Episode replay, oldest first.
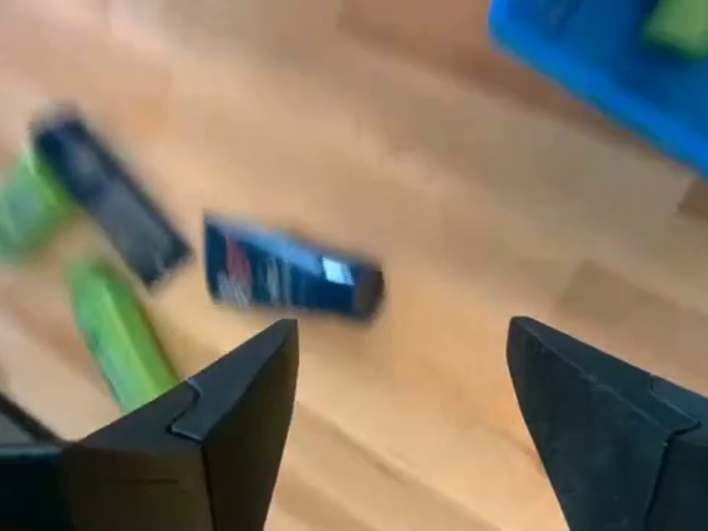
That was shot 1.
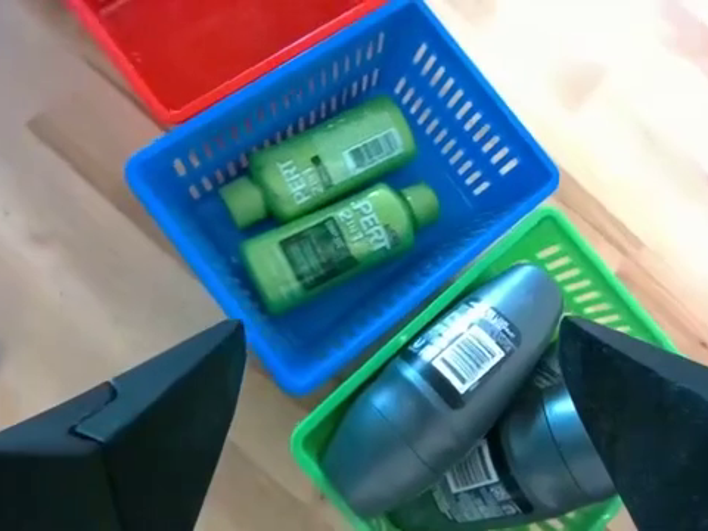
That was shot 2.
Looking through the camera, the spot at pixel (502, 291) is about 189 mm away.
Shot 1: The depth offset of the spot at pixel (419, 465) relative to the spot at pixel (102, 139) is -37 mm.
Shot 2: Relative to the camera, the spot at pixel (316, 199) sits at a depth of 229 mm.
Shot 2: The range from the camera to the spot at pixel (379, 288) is 248 mm.
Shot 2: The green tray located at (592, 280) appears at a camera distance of 217 mm.
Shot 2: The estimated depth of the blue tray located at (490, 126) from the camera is 227 mm.
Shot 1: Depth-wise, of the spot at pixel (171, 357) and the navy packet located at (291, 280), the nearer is the navy packet located at (291, 280).
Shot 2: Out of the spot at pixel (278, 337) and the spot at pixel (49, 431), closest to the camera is the spot at pixel (49, 431).
